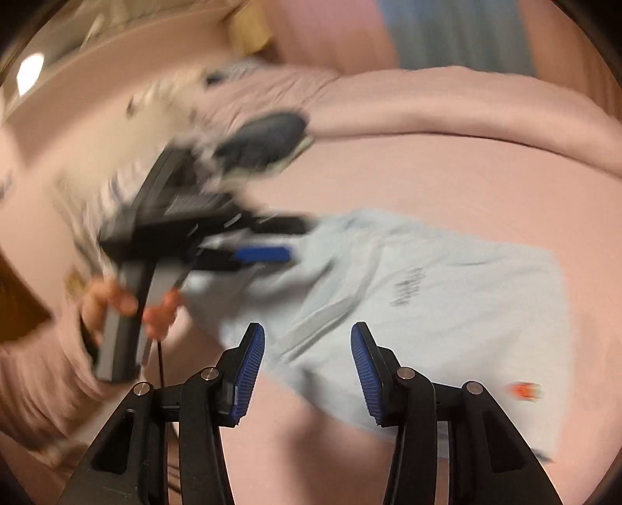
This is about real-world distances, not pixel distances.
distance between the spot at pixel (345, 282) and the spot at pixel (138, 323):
18.9 cm
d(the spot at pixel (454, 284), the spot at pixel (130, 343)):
26.8 cm
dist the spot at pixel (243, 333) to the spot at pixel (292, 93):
108.8 cm
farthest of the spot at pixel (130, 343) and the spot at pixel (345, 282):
the spot at pixel (345, 282)
